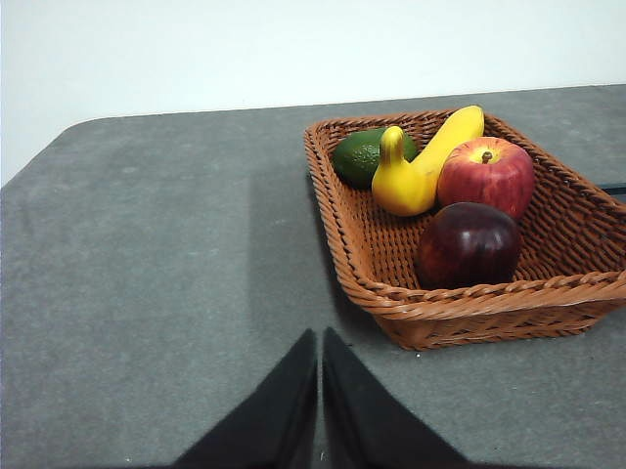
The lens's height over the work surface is 21.2 centimetres.
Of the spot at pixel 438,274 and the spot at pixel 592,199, the spot at pixel 438,274 is lower.
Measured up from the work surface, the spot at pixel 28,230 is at 0.0 centimetres.
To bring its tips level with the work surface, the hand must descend 12.0 centimetres.
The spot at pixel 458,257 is 5.2 centimetres above the work surface.
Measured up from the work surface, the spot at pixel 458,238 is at 6.2 centimetres.
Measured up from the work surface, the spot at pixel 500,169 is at 7.3 centimetres.
